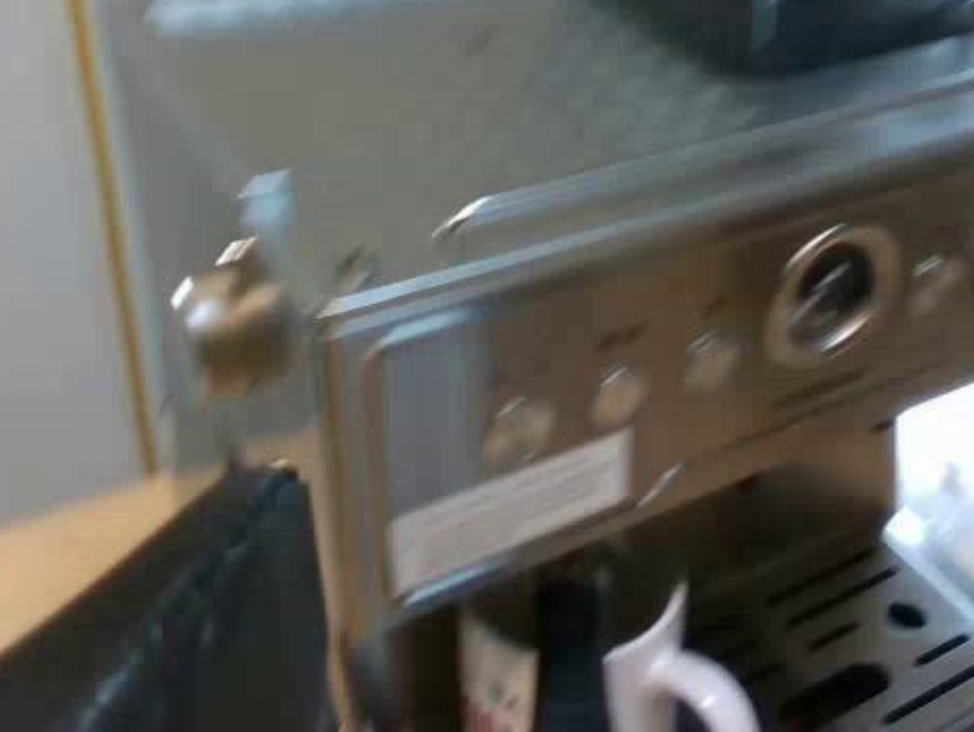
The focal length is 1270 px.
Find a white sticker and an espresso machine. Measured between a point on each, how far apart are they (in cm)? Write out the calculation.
White sticker: pixel (488, 519), depth ≈ 33.8 cm
Espresso machine: pixel (563, 287), depth ≈ 31.9 cm
Offset in the image plane ≈ 6.5 cm
Depth offset = 33.8 - 31.9 = 1.9 cm
Total distance = √(offset in the image plane² + depth offset²) = √(6.5² + 1.9²) = 6.8 cm
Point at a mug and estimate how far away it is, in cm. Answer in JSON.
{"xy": [568, 652], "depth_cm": 36.5}
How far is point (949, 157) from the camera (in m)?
0.38
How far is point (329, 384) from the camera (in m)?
0.30
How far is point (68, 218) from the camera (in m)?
1.07
